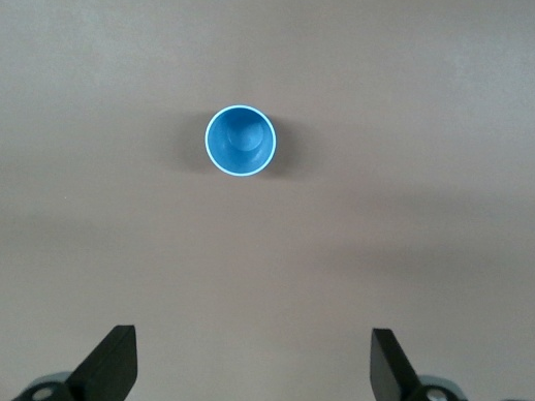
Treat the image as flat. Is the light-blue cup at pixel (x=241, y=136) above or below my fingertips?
The light-blue cup at pixel (x=241, y=136) appears above the fingertips in the image.
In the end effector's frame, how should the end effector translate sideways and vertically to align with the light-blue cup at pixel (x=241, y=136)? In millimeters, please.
It's 43 millimeters left and 88 millimeters up in the gripper's frame.
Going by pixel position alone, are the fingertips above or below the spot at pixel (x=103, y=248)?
In the picture, the fingertips are below the spot at pixel (x=103, y=248).
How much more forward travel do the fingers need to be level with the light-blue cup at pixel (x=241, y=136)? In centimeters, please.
About 39.4 centimeters along the axis.
